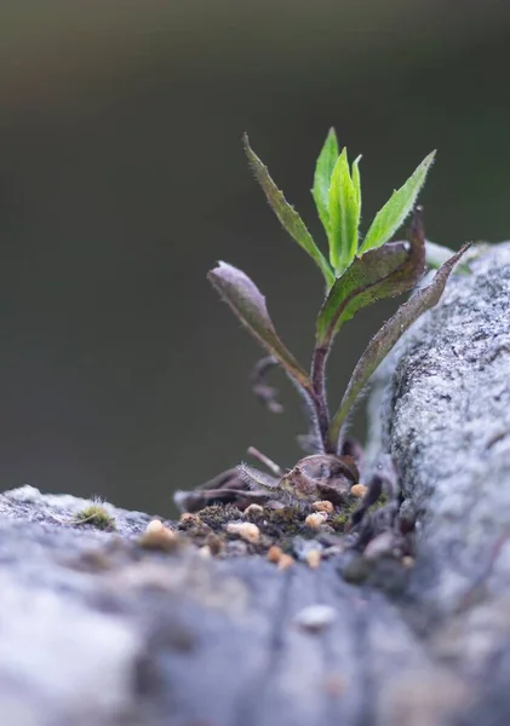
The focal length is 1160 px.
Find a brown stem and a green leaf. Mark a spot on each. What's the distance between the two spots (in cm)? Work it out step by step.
Brown stem: at (321, 395), depth ≈ 21.7 cm
Green leaf: at (389, 341), depth ≈ 20.6 cm
Offset in the image plane ≈ 1.5 cm
Depth offset = 21.7 − 20.6 = 1.1 cm
Distance = √(offset in the image plane² + depth offset²) = √(1.5² + 1.1²) = 1.9 cm
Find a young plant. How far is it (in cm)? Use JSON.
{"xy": [343, 297], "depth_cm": 20.9}
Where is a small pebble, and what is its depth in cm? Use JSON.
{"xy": [315, 617], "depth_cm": 15.5}
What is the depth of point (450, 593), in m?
0.155
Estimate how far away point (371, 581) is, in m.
0.165
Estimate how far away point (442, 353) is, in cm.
21.0
